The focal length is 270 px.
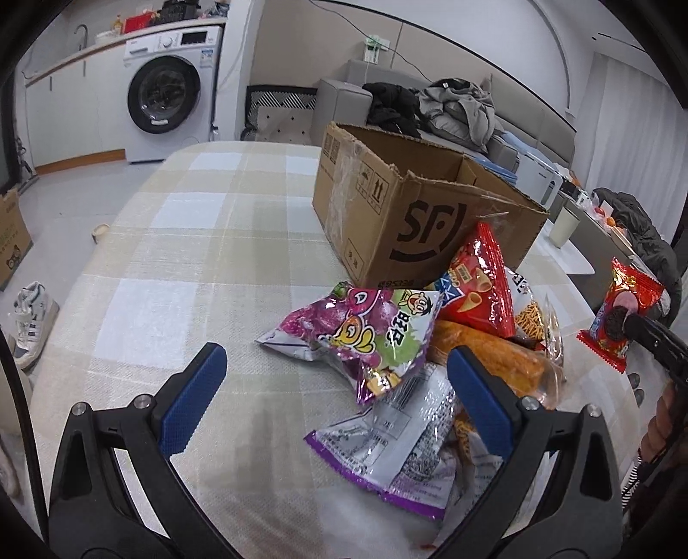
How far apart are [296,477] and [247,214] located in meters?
0.306

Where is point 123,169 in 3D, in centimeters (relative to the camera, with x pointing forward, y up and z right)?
(160.2, 89.8, -182.0)

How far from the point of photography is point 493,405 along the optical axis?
6.8 centimetres

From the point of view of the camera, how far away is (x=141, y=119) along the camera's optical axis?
1391 mm

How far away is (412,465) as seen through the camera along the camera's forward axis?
134 mm

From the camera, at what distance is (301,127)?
7.894 ft

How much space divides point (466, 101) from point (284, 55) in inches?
69.28

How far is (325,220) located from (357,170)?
0.333 ft

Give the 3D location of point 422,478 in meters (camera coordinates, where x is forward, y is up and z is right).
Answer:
(0.127, -0.133, 0.057)

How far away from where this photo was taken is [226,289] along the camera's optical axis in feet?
0.785

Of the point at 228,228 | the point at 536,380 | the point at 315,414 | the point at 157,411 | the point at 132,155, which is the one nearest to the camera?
the point at 157,411

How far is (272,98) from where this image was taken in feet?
7.114

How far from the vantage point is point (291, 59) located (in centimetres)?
194.4

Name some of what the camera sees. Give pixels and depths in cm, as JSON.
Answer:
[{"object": "washing machine", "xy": [172, 90], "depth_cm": 137.6}, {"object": "red cone-snack bag", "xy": [482, 293], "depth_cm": 19.3}, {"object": "purple packet", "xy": [357, 336], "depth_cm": 18.3}, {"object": "orange bread pack", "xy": [486, 348], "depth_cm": 16.0}, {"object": "open cardboard box", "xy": [400, 215], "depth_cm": 20.0}]

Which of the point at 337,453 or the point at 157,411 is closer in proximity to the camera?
the point at 157,411

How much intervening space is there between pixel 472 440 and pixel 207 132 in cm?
227.3

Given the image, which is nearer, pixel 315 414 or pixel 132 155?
pixel 315 414

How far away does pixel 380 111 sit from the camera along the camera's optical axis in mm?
1479
